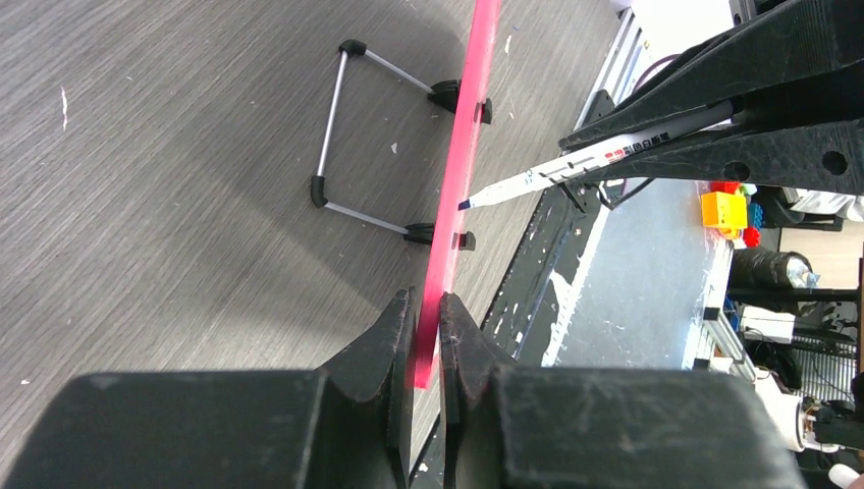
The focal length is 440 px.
What distance is the marker at x=625, y=145 from the robot's fingertips in millimeters?
109
